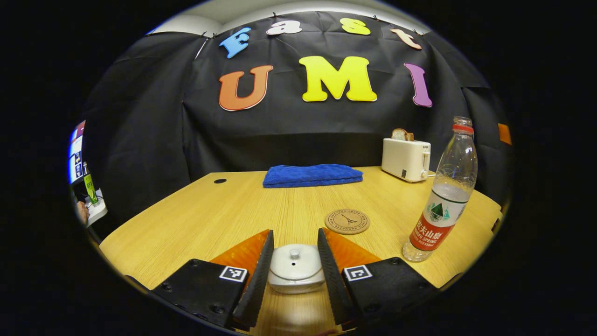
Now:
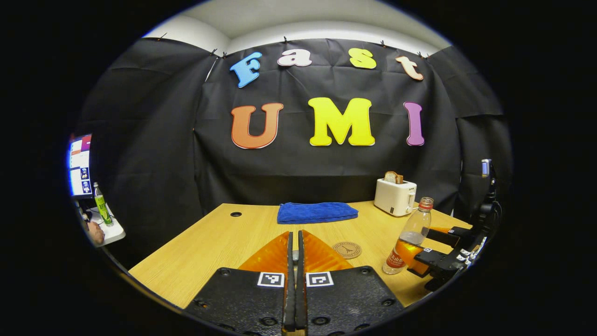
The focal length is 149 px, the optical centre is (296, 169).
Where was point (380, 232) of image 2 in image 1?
[394, 199]
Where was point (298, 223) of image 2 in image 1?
[287, 186]
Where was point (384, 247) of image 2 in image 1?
[401, 219]
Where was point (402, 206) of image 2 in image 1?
[416, 168]
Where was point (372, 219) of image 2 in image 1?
[381, 184]
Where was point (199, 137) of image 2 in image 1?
[188, 108]
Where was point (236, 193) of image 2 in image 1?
[226, 161]
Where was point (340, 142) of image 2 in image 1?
[337, 96]
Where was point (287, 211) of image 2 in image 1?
[275, 173]
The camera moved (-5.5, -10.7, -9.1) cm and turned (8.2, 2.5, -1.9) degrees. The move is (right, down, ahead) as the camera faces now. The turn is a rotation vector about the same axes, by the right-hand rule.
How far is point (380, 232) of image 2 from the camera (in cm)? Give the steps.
Same point in image 1: (394, 199)
Lens distortion: too large to triangulate
Depth by eye ≈ 40.8 cm
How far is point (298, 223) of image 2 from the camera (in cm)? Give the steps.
Same point in image 1: (287, 186)
Lens distortion: too large to triangulate
Depth by eye ≈ 52.9 cm
